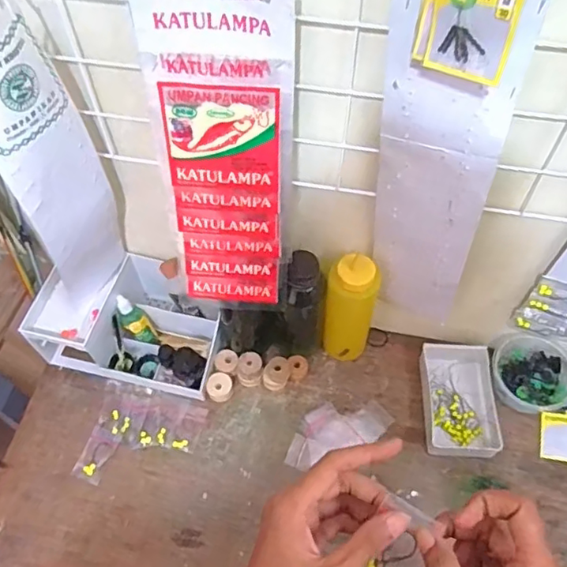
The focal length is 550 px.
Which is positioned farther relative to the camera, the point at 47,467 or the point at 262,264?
the point at 47,467

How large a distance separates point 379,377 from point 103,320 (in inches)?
14.54

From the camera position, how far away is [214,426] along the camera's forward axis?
711 millimetres

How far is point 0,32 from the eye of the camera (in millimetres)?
398

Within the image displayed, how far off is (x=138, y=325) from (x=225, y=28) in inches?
16.99

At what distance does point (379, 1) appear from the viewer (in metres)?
0.39

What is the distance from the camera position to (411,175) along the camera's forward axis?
49.8cm

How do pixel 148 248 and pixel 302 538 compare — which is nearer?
pixel 302 538

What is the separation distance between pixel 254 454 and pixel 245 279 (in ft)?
0.78

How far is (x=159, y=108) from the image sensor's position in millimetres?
464

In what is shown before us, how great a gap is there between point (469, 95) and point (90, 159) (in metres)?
0.35

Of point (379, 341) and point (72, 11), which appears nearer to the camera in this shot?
point (72, 11)

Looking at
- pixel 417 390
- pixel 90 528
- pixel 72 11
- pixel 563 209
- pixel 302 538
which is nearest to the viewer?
pixel 302 538

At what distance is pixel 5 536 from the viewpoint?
0.65m

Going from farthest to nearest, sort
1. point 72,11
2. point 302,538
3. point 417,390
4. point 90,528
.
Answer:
point 417,390 → point 90,528 → point 72,11 → point 302,538

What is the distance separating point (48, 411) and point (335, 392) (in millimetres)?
378

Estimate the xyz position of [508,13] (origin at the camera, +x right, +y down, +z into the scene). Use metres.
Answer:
(0.128, -0.154, 0.315)

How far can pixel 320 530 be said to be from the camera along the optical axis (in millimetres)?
388

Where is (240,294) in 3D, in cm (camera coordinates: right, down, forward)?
(-4.8, 1.2, 61.3)

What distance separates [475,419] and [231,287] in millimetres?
360

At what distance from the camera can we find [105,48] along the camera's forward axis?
48.5 centimetres

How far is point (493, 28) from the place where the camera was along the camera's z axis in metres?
0.33

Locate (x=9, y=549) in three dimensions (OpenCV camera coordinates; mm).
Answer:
(-316, 307, 638)
